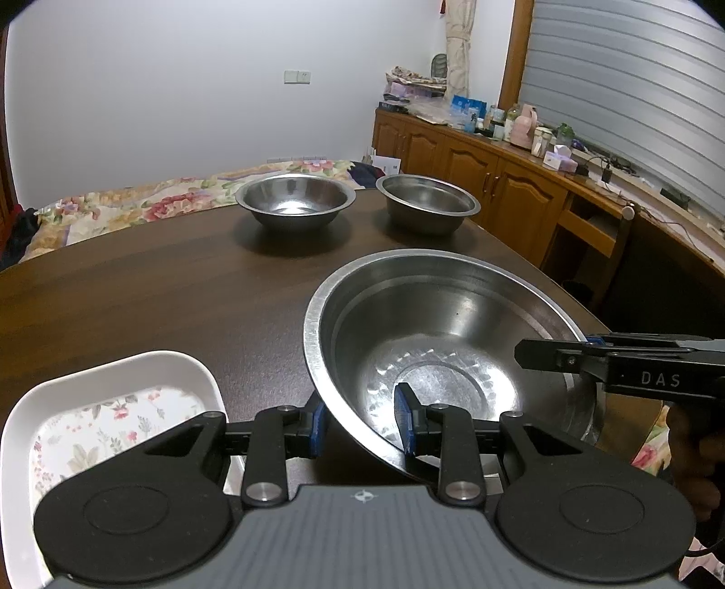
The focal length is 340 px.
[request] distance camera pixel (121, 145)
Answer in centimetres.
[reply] Depth: 134.5 centimetres.
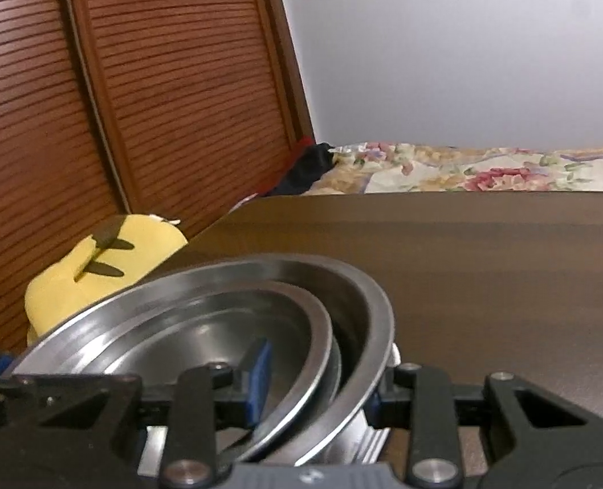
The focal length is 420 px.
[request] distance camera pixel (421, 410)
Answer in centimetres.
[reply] Depth: 7.6 centimetres.
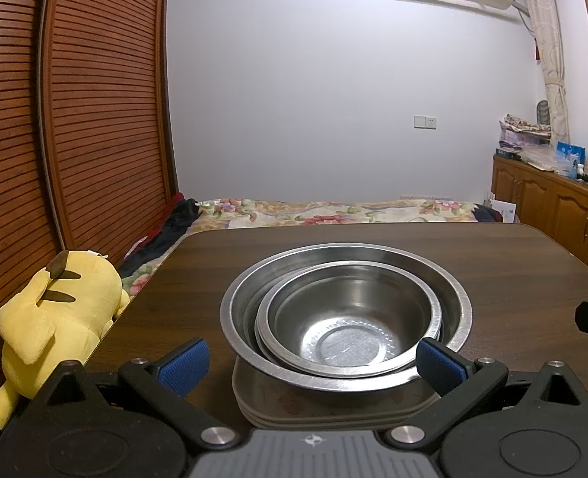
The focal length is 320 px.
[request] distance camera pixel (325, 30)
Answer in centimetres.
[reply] Depth: 181.7 centimetres.
